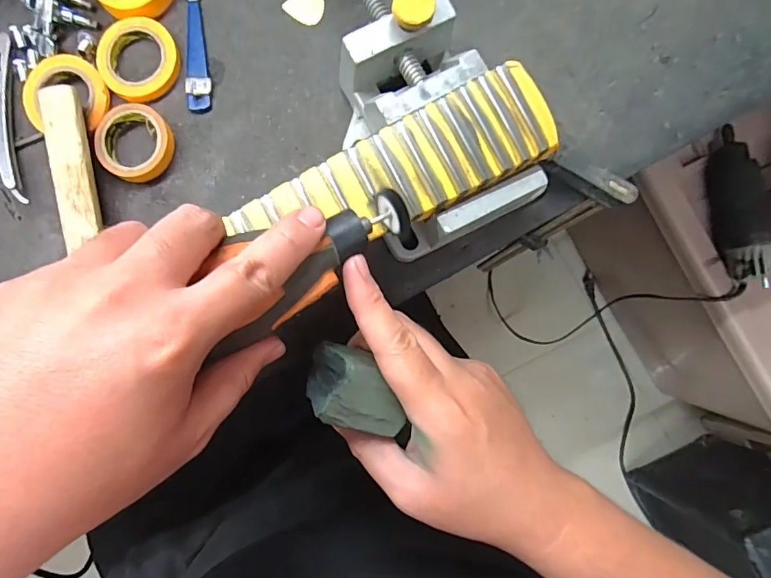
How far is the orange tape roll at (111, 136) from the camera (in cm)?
32.1
